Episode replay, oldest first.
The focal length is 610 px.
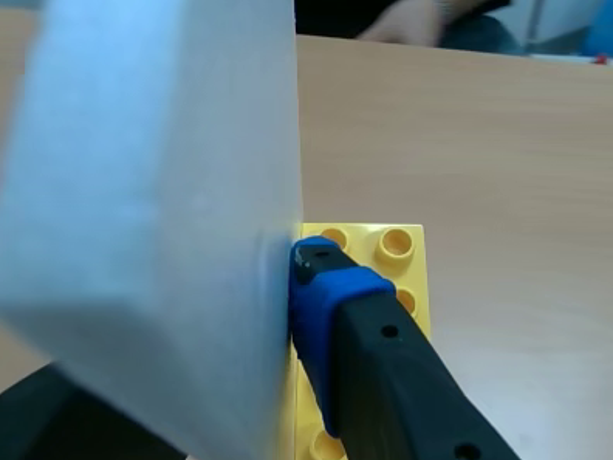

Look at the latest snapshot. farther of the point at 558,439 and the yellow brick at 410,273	The point at 558,439
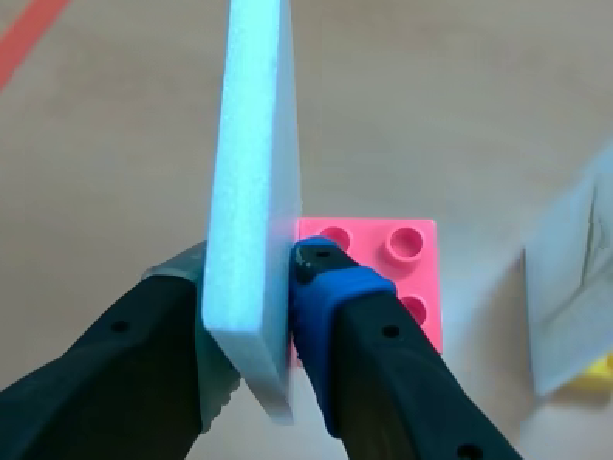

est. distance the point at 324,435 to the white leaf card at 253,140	0.191 m
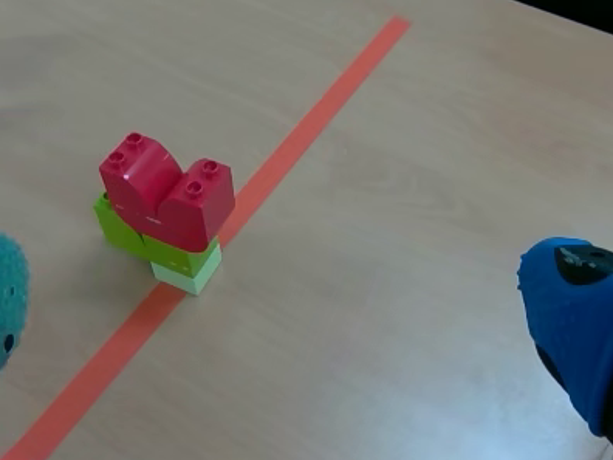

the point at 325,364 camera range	0.365 m
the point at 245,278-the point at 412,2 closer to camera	The point at 245,278
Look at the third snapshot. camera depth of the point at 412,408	0.350 m
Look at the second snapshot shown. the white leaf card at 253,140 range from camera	0.081 m
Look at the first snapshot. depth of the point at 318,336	0.103 m
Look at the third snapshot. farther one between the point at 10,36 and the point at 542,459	The point at 10,36
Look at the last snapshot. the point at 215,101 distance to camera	0.502 m
